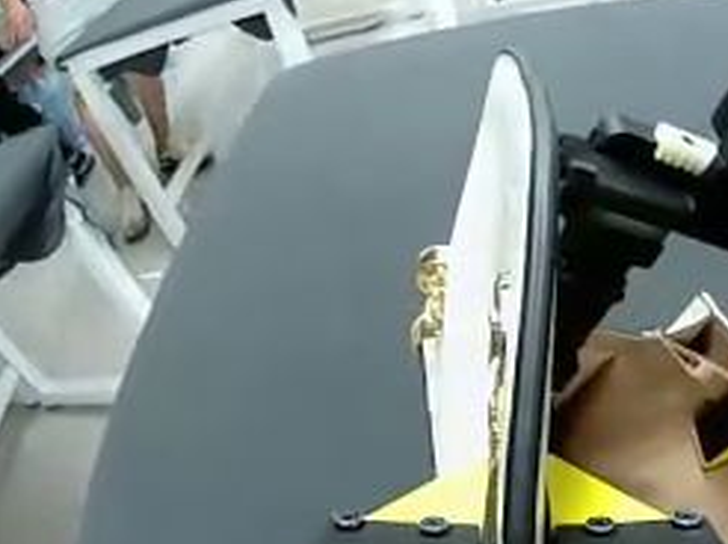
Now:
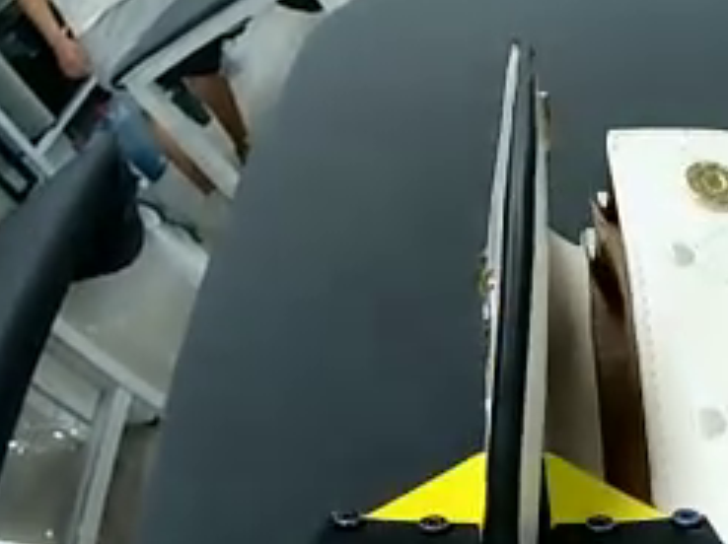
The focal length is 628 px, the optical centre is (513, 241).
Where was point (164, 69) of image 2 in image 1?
[109, 61]
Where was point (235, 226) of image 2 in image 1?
[180, 269]
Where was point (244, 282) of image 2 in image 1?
[187, 330]
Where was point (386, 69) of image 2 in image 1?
[341, 147]
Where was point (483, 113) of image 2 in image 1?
[430, 222]
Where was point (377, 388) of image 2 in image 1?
[314, 462]
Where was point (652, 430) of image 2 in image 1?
out of view
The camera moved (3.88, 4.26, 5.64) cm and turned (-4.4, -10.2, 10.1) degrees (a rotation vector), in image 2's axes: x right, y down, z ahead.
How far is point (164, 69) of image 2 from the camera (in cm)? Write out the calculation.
In image 1: (109, 61)
Lens distortion: too large to triangulate
Depth ≈ 139.8 cm
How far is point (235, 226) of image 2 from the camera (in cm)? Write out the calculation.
In image 1: (180, 269)
Lens distortion: too large to triangulate
Depth ≈ 50.6 cm
